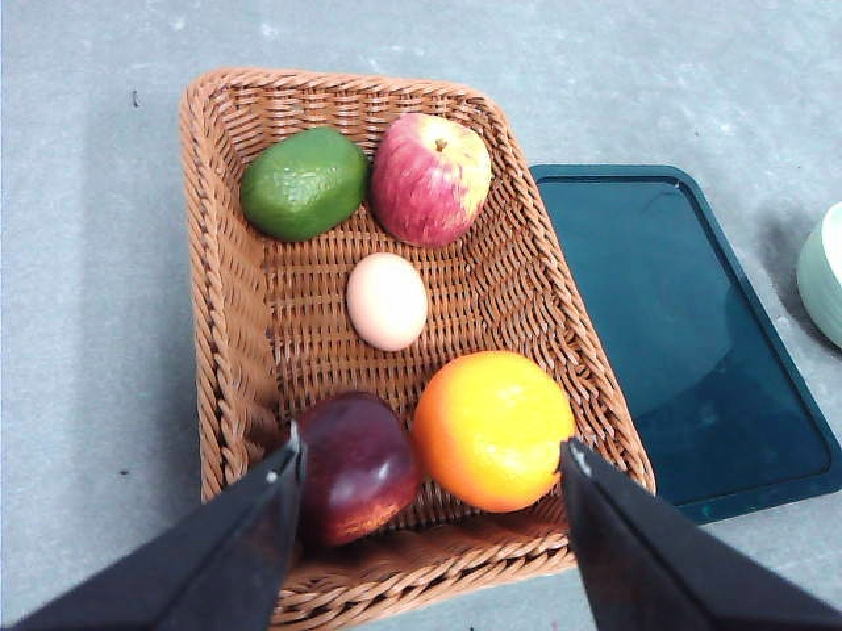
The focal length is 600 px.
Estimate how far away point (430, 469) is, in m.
0.282
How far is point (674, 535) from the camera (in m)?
0.087
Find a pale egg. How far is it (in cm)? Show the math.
Pixel: (387, 300)
Edge pixels: (387, 253), (387, 351)
Size in the image = 351 - 253 = 98 px
True size: about 5.6 cm
Depth = focal length * true size / size in the image = 600 * 5.6 / 98 = 34.3 cm
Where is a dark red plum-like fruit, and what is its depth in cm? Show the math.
Pixel: (353, 467)
Edge pixels: (357, 392), (363, 535)
Size in the image = sqrt((363 - 357)^2 + (535 - 392)^2) = 143 px
True size: about 6.0 cm
Depth = focal length * true size / size in the image = 600 * 6.0 / 143 = 25.2 cm
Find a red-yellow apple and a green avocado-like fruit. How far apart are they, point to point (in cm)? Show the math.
Red-yellow apple: pixel (432, 178), depth: about 33.0 cm
Green avocado-like fruit: pixel (304, 182), depth: about 32.3 cm
Difference across the image: about 6.9 cm
Depth difference = 33.0 - 32.3 = 0.7 cm
Distance = sqrt(difference across the image^2 + depth difference^2) = sqrt(6.9^2 + 0.7^2) = 6.9 cm
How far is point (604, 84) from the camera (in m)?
0.553
